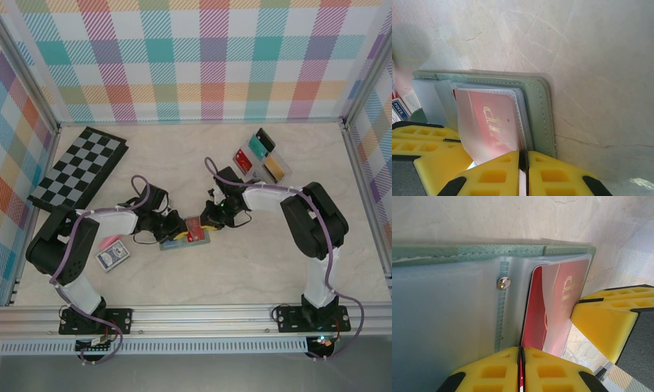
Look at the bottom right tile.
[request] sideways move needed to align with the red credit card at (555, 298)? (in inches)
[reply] 0.8 in to the right
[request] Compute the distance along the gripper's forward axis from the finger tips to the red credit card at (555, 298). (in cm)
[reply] 2.0 cm
